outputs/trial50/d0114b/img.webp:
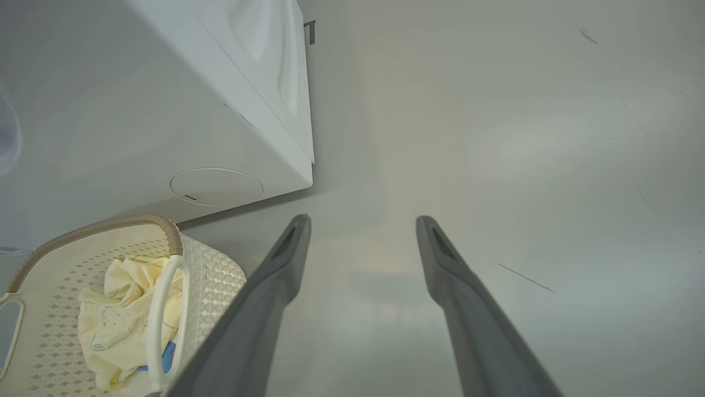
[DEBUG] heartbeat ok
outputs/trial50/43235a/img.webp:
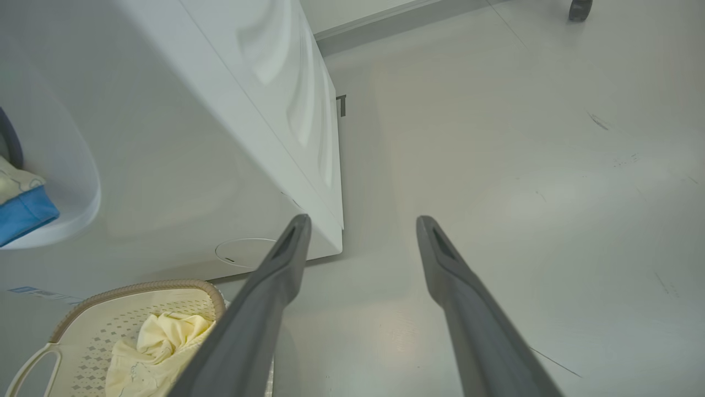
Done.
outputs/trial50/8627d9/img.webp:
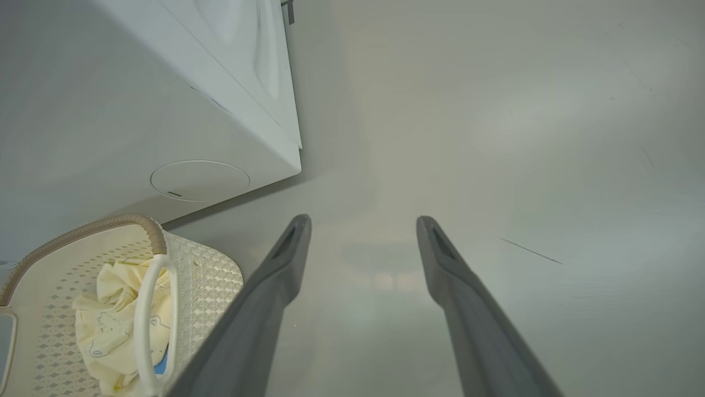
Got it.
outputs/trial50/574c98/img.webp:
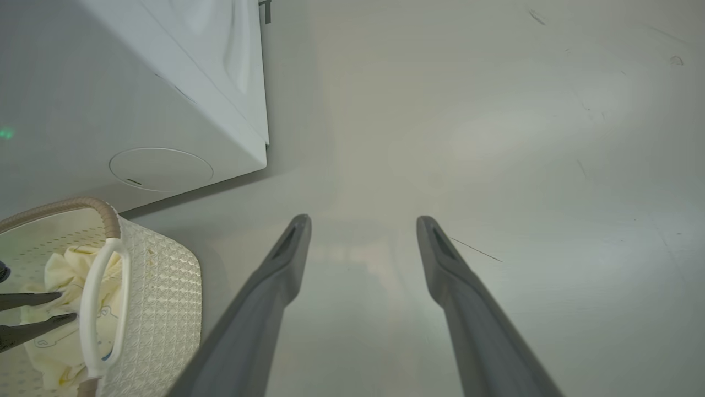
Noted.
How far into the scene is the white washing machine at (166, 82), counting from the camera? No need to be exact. 225 millimetres
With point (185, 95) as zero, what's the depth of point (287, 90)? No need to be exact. 230 millimetres
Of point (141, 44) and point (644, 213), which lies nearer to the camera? Point (141, 44)
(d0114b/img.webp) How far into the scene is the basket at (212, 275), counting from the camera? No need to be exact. 304 millimetres
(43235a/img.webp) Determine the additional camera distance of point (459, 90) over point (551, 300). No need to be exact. 259 millimetres
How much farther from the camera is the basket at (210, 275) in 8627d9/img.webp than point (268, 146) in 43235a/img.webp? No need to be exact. 44 millimetres
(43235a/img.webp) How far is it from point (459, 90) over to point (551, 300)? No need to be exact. 448 millimetres
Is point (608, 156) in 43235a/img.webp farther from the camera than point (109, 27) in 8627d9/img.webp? Yep
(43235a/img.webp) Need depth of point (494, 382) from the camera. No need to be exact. 54 millimetres
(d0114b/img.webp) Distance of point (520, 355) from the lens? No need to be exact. 57 millimetres
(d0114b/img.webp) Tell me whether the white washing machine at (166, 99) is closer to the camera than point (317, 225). Yep
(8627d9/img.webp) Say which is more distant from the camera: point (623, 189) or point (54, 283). Point (54, 283)
